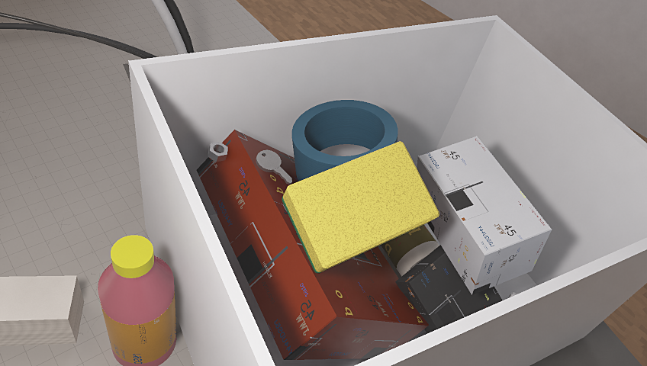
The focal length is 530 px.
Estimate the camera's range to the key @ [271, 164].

18.7 inches

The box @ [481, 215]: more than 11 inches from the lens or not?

yep

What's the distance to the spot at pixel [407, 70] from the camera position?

22.9 inches

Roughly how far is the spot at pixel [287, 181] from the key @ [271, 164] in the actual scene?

0.8 inches

